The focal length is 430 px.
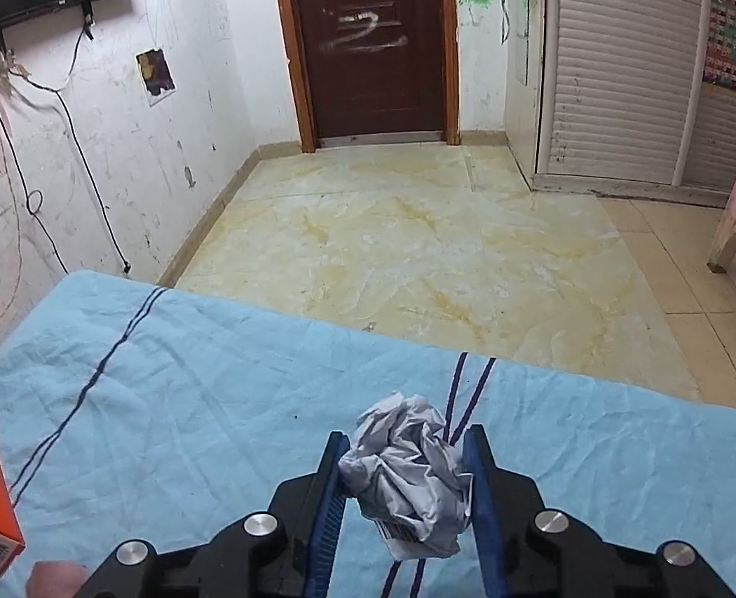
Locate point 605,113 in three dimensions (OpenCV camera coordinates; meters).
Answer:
(0.994, -0.823, 1.524)

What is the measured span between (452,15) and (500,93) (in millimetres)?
517

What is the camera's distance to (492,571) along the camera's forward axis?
0.07 meters

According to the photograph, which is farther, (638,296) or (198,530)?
(638,296)

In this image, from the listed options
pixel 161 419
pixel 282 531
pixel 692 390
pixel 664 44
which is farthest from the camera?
pixel 664 44

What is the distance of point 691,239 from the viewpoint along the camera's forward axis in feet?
4.82

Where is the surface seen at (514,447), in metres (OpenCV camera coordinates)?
(0.058, 0.059, 0.158)

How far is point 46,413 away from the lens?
0.20m

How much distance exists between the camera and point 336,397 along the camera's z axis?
0.19 meters

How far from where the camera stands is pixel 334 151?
2.38 metres

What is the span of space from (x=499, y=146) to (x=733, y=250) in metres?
1.39

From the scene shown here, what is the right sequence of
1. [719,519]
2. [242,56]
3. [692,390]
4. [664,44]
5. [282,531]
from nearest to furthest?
[282,531] → [719,519] → [692,390] → [664,44] → [242,56]

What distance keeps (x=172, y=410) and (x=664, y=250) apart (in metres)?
1.79

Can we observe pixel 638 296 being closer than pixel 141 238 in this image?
Yes

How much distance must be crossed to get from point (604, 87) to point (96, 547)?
6.495 ft

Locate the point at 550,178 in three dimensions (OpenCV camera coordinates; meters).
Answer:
(0.812, -0.561, 1.775)

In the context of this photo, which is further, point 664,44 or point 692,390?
point 664,44

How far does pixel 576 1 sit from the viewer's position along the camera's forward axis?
1.23 m

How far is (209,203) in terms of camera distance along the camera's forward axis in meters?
1.89

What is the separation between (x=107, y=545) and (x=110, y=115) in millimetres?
1439

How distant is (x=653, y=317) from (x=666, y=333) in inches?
3.01

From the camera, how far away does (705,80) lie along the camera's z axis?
1310mm

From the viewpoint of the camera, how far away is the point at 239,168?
7.273ft
